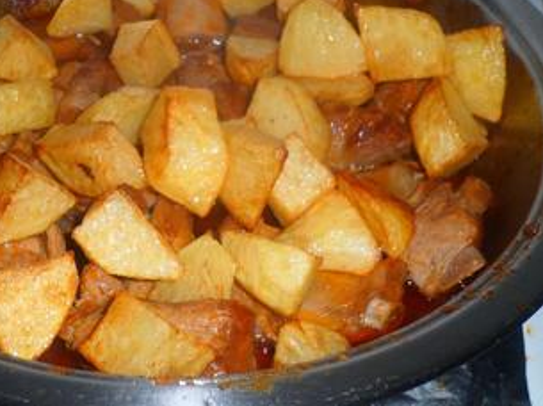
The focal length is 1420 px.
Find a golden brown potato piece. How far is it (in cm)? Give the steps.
Position in the image: (143, 344)
Opposite edges: (93, 332), (210, 360)
Size in the image = sqrt((210 - 93)^2 + (360 - 332)^2) = 120 px
True size ≈ 4.3 cm
Depth = focal length * true size / size in the image = 1420 * 4.3 / 120 = 50.9 cm
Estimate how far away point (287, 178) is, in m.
0.565
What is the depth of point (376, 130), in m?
0.601
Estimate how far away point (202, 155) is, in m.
0.557
